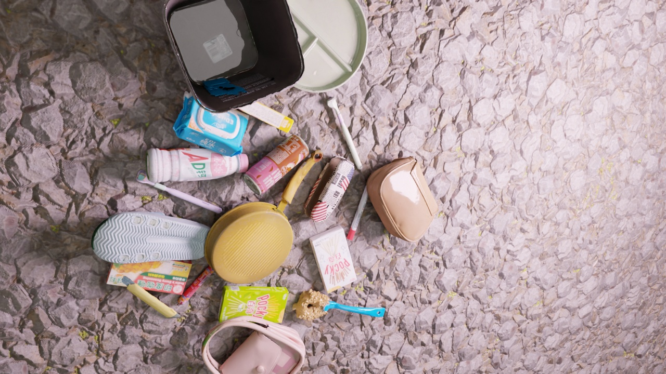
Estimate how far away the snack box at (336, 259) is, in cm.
118.3
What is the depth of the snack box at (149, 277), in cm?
101.1
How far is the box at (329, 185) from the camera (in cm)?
109.9
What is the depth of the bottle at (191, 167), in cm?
96.8
